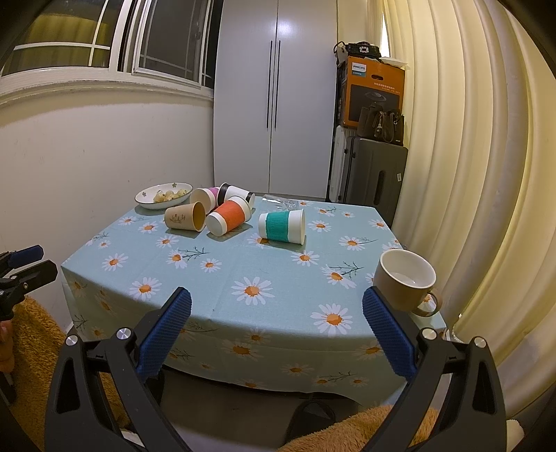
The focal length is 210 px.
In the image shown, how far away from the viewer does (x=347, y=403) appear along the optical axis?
44.5 cm

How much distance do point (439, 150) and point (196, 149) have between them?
161.6cm

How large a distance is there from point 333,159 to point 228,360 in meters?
1.636

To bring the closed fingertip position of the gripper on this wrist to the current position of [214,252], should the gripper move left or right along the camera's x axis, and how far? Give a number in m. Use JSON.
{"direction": "left", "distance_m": 0.121}

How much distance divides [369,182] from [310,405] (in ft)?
3.916

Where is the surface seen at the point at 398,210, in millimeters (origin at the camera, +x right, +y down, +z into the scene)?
(796, -134, 1220)

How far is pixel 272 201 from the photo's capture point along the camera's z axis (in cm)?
66.2

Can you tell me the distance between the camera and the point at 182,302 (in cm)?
9.7

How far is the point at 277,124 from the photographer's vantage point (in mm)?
1560

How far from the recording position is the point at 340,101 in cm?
136.2

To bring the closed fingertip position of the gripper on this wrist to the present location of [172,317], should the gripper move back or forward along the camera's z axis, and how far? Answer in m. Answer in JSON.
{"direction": "back", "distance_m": 0.043}

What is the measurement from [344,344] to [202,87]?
178.9 centimetres

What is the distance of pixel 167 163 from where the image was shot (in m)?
1.136

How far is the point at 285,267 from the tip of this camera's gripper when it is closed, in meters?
0.255

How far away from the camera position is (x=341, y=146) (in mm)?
1434

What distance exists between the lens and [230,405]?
0.445 m

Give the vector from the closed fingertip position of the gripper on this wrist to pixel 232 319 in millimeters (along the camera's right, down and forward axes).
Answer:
(-59, 84, 143)

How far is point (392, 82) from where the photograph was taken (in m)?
1.028

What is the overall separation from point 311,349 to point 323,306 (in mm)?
69

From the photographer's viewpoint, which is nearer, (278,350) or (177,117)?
(278,350)

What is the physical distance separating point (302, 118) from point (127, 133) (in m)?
1.268

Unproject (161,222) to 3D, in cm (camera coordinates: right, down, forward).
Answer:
(-30.9, -2.5, 51.8)

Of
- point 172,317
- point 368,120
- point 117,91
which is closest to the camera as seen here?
point 172,317

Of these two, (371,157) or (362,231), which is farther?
(371,157)

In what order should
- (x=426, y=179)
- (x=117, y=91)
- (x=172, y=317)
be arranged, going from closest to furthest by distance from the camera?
(x=172, y=317), (x=117, y=91), (x=426, y=179)

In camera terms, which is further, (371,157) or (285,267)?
(371,157)

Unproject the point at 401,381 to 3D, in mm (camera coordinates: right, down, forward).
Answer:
(248, 295, 285)
